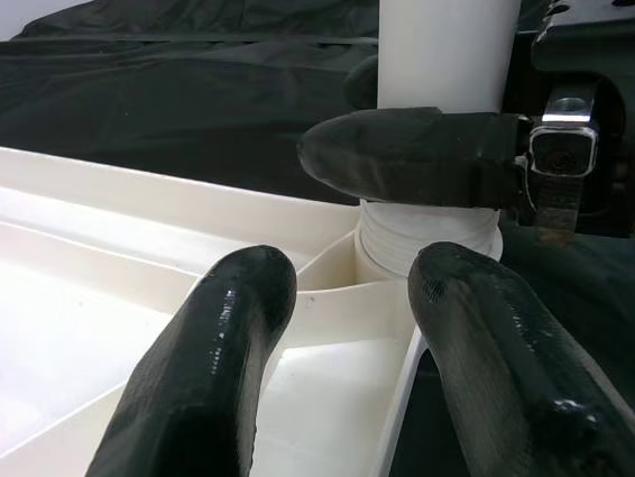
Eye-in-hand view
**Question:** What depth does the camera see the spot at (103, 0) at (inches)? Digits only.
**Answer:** 23.6

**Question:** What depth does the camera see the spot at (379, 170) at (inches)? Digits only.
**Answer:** 4.9

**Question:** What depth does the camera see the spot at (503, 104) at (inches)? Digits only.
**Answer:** 5.2

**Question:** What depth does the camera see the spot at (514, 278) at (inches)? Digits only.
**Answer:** 3.0

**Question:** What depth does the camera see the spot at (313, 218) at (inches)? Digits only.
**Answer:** 7.7

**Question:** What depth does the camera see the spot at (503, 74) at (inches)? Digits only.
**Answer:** 5.2

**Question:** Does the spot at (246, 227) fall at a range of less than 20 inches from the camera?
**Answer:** yes

